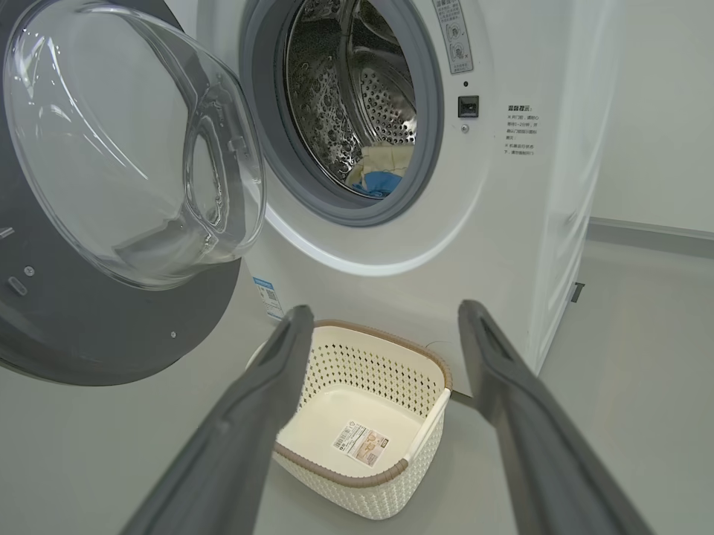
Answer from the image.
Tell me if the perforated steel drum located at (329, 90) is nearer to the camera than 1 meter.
Yes
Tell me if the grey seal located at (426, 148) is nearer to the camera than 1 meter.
Yes
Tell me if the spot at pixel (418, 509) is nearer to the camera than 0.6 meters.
Yes
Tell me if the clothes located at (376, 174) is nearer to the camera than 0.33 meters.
No
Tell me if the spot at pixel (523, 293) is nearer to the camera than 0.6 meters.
Yes
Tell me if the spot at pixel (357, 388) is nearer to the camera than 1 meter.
Yes
